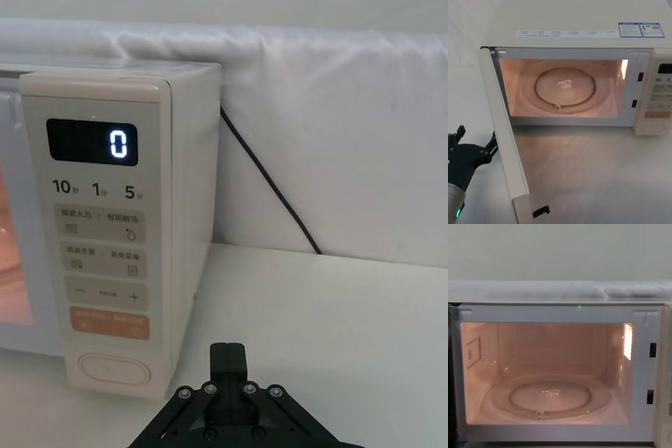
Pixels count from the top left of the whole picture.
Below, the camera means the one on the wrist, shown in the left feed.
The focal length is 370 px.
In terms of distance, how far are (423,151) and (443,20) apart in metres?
0.173

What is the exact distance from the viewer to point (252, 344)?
1.253 ft

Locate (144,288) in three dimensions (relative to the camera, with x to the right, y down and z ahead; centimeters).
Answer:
(-5.4, 4.3, 24.4)

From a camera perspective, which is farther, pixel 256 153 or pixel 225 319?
pixel 256 153

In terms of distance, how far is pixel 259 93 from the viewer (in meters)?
0.463

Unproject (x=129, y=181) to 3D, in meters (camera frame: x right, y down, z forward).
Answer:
(-0.055, -0.025, 0.212)

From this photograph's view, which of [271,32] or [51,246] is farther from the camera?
[271,32]

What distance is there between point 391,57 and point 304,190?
0.188m

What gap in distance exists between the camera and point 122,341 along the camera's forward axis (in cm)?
26.7

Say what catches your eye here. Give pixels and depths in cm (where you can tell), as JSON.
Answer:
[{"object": "orange button", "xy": [110, 324], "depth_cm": 26.1}, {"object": "display", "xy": [93, 143], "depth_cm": 20.4}, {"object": "black power cord", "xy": [274, 187]}, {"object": "cream pill-shaped button", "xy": [112, 367], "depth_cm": 28.0}]

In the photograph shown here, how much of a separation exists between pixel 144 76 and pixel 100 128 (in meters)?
0.037

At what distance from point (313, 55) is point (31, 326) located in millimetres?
415

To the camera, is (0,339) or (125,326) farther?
(0,339)

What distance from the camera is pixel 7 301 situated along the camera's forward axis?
33.2 centimetres

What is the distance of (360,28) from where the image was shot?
0.504 metres

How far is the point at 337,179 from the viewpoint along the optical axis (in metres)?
0.505

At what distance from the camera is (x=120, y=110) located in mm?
195

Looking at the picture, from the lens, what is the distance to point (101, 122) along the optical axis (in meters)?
0.198
